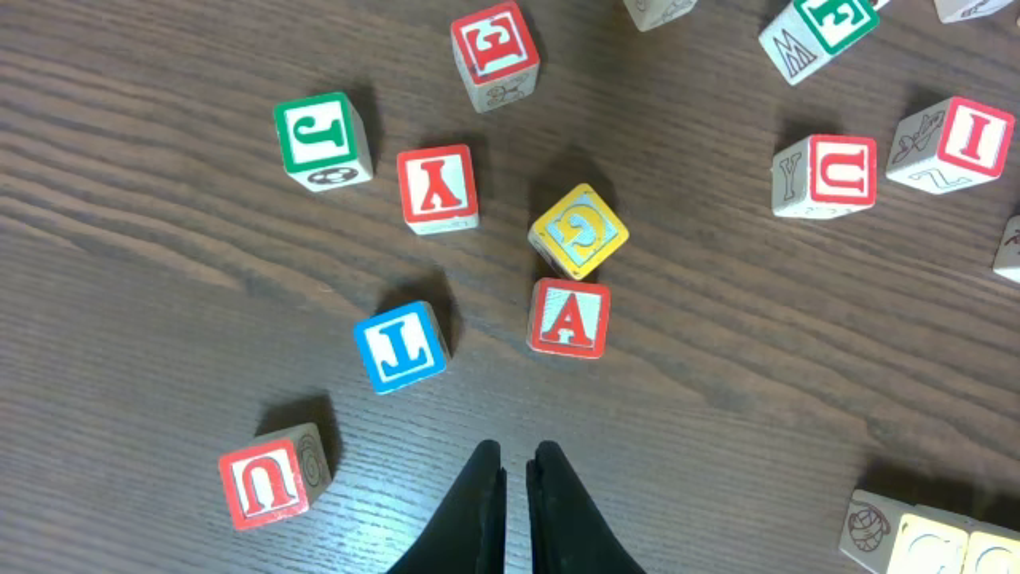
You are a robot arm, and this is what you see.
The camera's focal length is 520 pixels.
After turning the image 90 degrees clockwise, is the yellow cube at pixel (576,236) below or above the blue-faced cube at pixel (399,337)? below
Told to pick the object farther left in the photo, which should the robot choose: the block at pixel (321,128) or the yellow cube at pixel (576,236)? the block
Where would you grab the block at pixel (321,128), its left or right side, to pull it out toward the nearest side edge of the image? left
